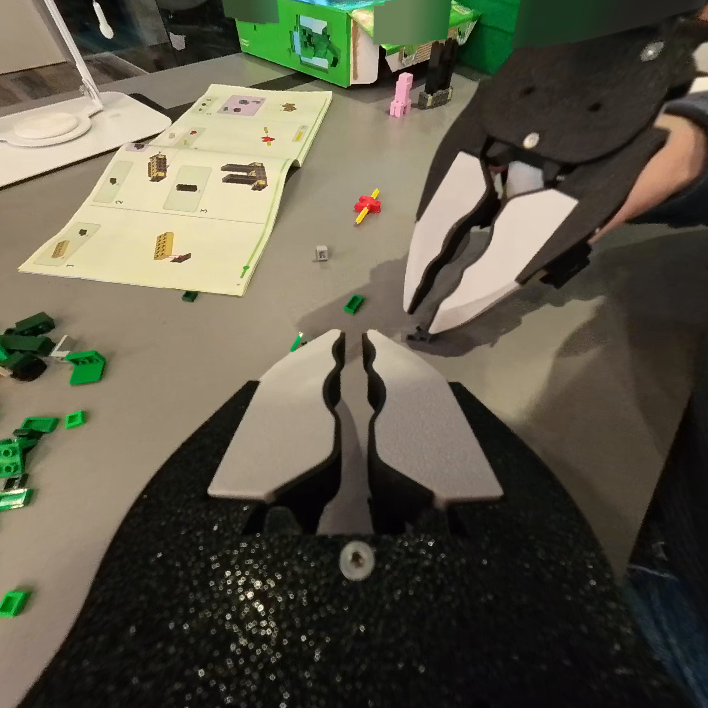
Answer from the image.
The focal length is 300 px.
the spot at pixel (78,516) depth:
14 centimeters
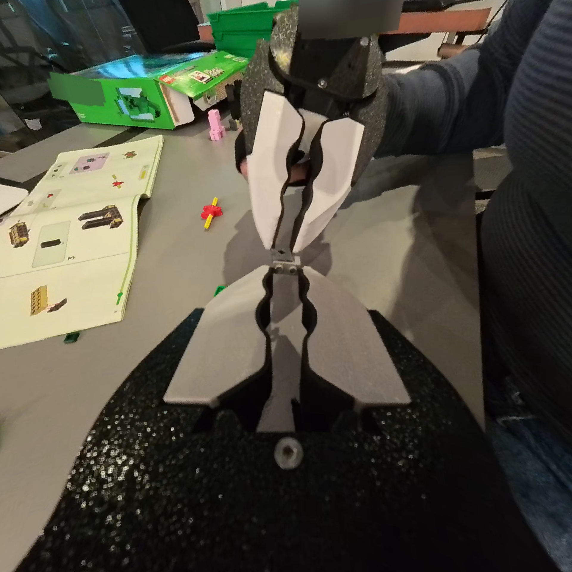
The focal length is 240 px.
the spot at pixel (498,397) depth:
20 centimeters
